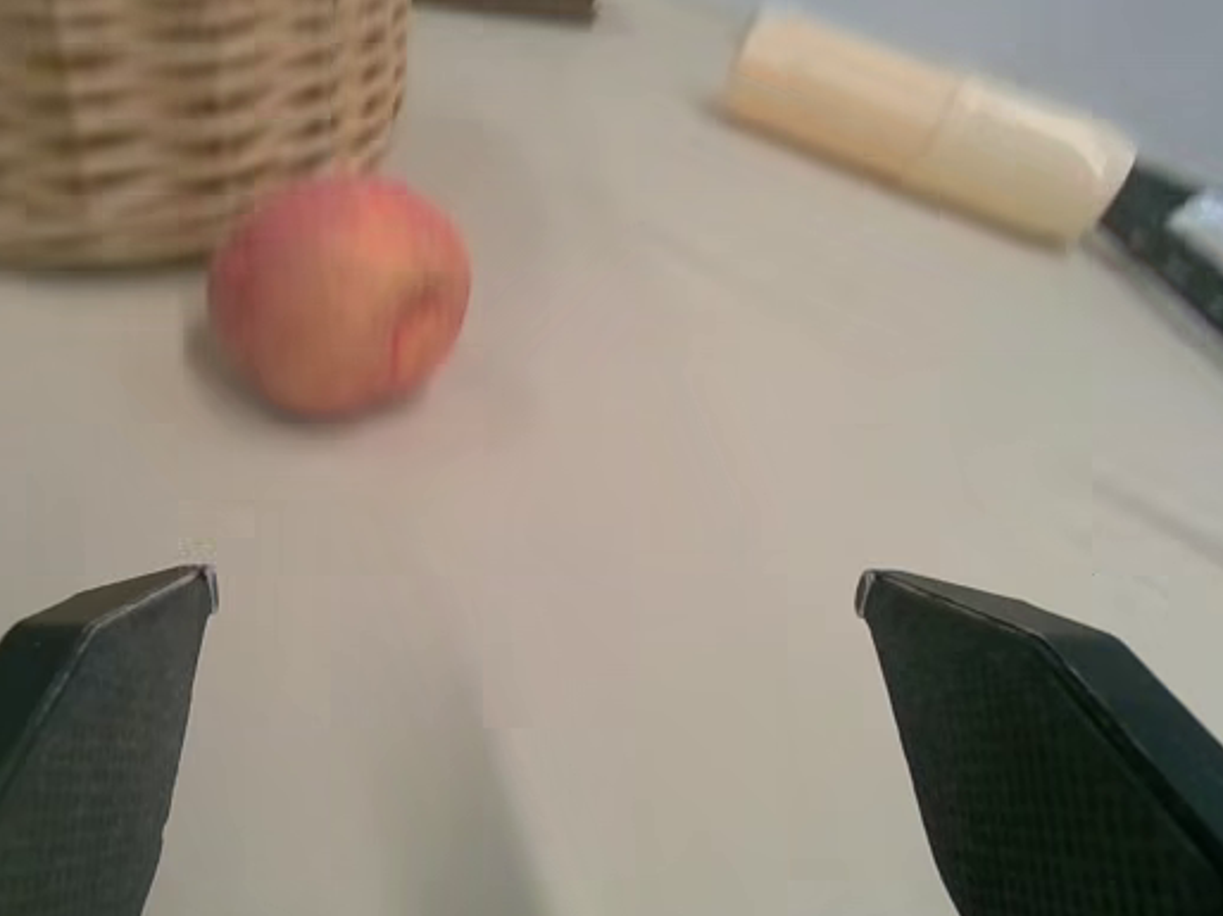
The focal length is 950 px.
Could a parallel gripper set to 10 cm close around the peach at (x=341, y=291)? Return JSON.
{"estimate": true}
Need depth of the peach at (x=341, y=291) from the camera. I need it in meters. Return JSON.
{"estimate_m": 0.210}
